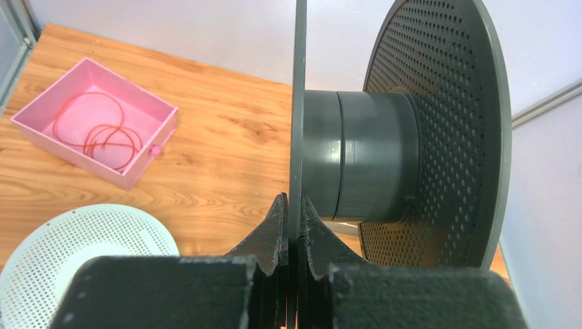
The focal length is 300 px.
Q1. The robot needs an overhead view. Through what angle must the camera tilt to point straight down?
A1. ~33°

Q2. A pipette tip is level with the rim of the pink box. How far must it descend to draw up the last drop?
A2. ~0.07 m

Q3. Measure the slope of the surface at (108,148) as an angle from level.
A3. ~3°

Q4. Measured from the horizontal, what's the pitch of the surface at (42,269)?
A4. ~2°

